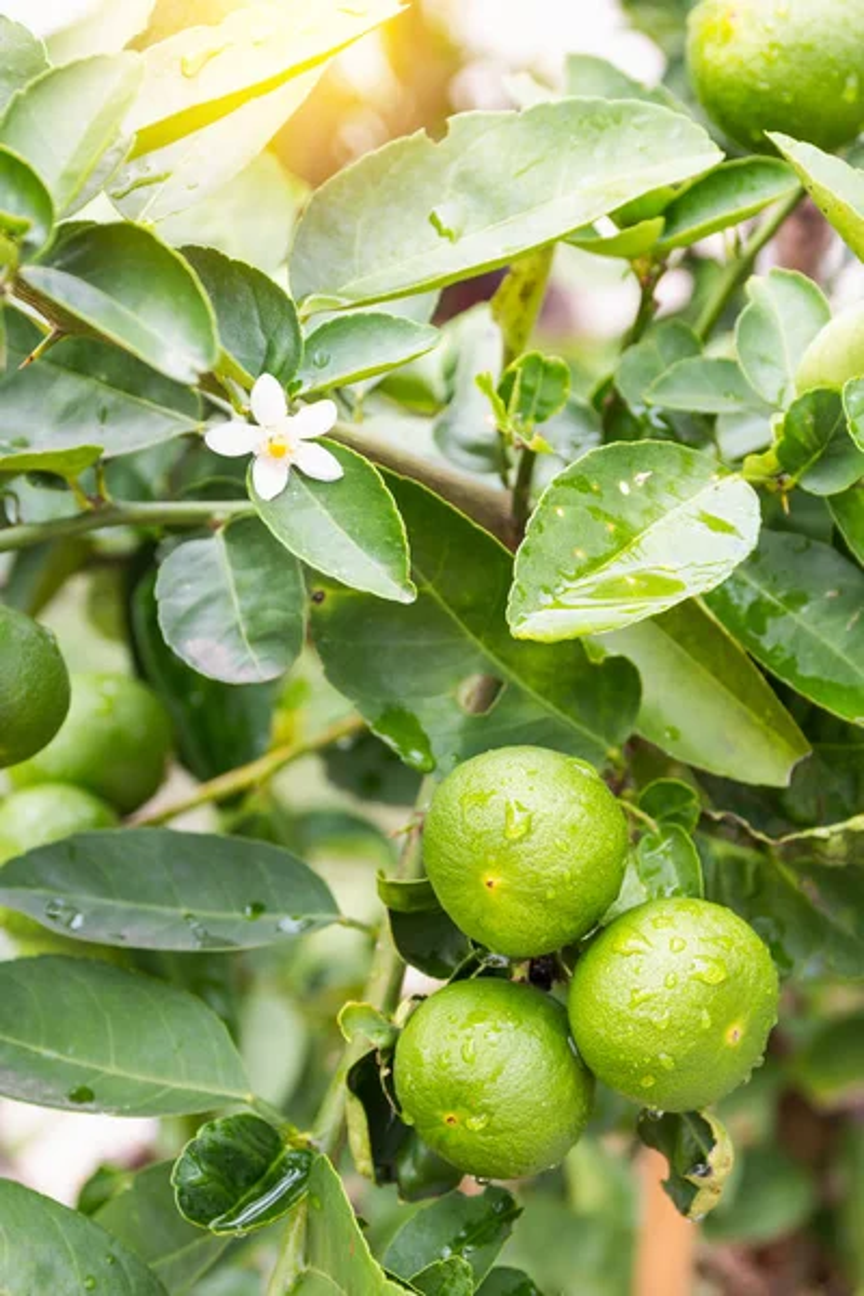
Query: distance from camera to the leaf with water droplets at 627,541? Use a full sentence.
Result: The leaf with water droplets at 627,541 appears at a camera distance of 472 mm.
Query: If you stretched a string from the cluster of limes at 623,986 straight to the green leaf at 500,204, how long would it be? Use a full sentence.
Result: The green leaf at 500,204 lies at a distance from the cluster of limes at 623,986 of about 183 mm.
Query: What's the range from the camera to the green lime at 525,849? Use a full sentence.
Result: In this image, the depth of the green lime at 525,849 is roughly 460 mm.
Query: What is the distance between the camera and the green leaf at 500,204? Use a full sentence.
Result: The photo places the green leaf at 500,204 at a depth of 499 mm.
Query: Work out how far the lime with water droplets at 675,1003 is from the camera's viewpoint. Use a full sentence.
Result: Seen from the camera, the lime with water droplets at 675,1003 lies at a depth of 451 mm.
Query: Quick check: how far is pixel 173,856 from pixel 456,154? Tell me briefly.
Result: Straight-line distance, pixel 173,856 to pixel 456,154: 198 mm.
